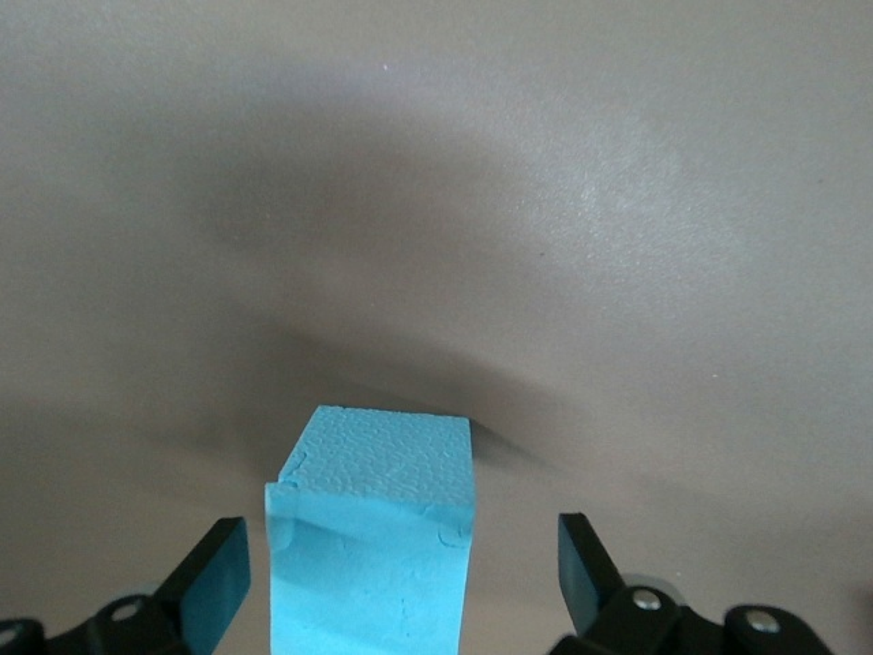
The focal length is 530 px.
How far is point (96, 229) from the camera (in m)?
0.183
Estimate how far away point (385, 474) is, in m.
0.156
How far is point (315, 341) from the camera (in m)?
0.192
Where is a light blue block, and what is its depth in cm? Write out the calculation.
Position in the image: (371, 504)
Opposite edges: (268, 530), (471, 530)
Size in pixels = 471 - 268 = 203 px
Actual size ≈ 5.6 cm
Depth = focal length * actual size / size in pixels = 530 * 5.6 / 203 = 14.6 cm
